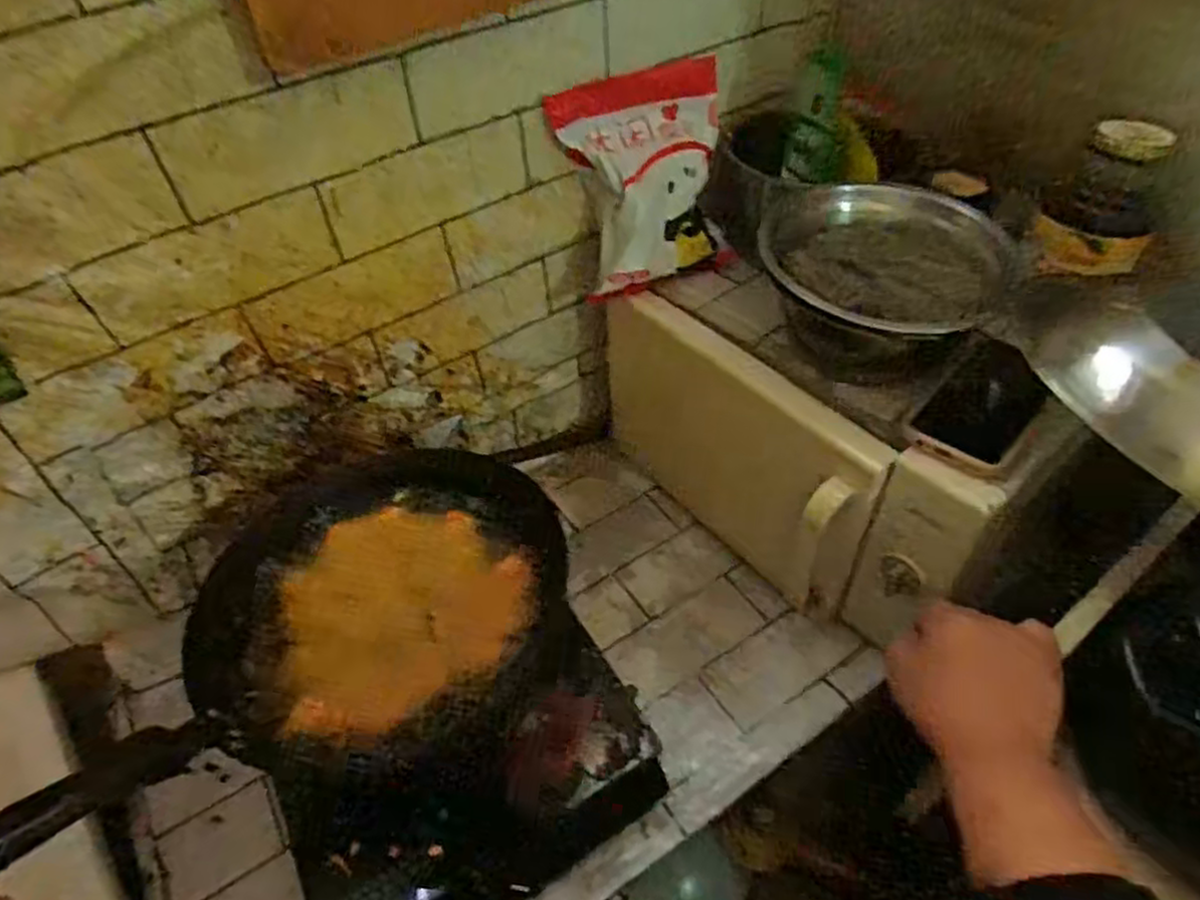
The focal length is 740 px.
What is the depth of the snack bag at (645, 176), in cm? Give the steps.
Opposite edges: (628, 72), (680, 273)
Physical span: about 20.8 cm
Span in the image = sqrt((680 - 628)^2 + (273 - 72)^2) = 208 px
Distance = focal length * physical span / span in the image = 740 * 20.8 / 208 = 74.0 cm
